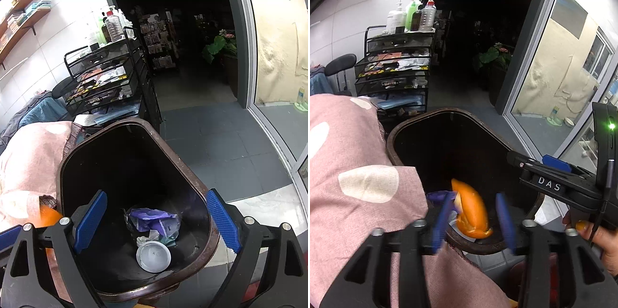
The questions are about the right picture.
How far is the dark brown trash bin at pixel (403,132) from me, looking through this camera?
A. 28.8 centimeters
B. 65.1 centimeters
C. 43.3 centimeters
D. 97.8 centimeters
A. 28.8 centimeters
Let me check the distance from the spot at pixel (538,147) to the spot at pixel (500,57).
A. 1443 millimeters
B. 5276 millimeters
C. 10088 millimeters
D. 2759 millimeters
A. 1443 millimeters
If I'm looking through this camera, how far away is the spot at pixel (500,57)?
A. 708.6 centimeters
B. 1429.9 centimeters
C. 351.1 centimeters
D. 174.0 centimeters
D. 174.0 centimeters
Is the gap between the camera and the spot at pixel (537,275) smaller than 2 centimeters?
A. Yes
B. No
B. No
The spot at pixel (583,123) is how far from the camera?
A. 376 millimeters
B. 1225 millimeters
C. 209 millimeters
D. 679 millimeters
D. 679 millimeters
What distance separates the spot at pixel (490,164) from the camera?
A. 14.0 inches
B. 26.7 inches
A. 14.0 inches
